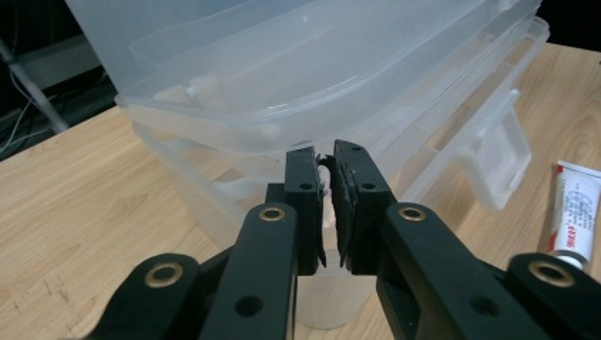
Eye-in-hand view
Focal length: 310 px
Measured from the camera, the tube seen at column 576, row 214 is 0.228 m away.
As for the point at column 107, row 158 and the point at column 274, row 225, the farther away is the point at column 107, row 158.
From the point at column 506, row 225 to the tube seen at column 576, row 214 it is 0.045 m.
